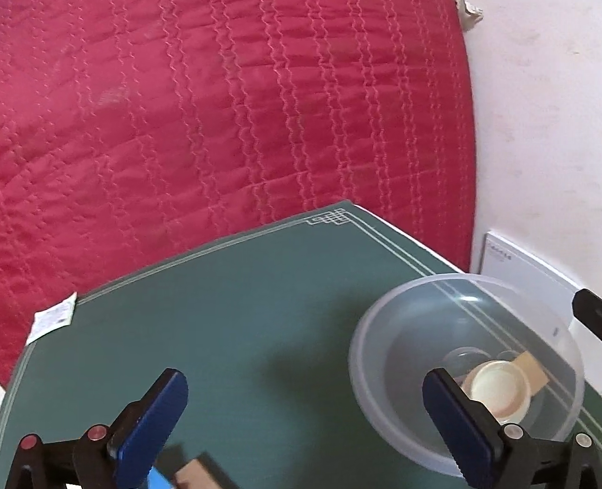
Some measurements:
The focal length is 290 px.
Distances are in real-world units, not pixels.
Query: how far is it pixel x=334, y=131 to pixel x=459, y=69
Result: Approximately 46.4 centimetres.
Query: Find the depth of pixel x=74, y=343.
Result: About 35.1 centimetres.
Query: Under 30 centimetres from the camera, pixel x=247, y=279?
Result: No.
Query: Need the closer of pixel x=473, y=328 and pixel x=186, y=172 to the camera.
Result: Pixel x=473, y=328 is closest.
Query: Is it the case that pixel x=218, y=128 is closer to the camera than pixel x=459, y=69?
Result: Yes.
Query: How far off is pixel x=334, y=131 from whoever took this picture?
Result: 60.7 centimetres from the camera.
